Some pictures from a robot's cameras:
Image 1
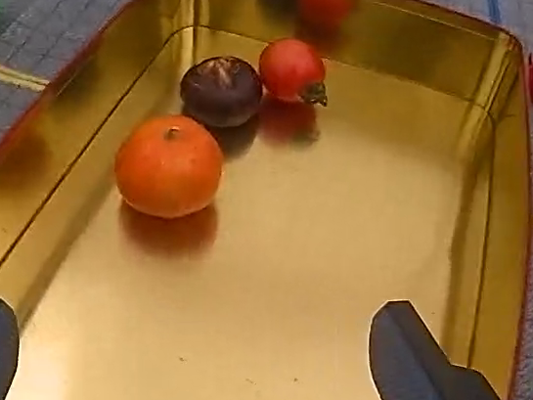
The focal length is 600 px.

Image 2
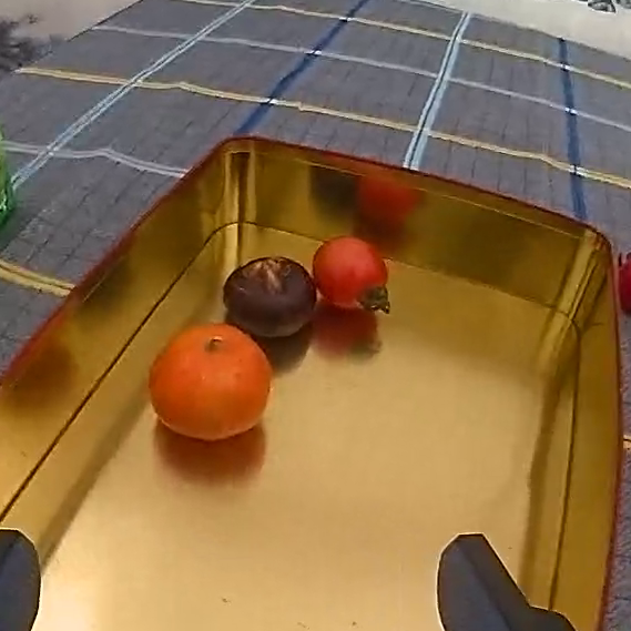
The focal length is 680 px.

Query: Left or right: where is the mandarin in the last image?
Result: Left.
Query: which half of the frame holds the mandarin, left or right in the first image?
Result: Left.
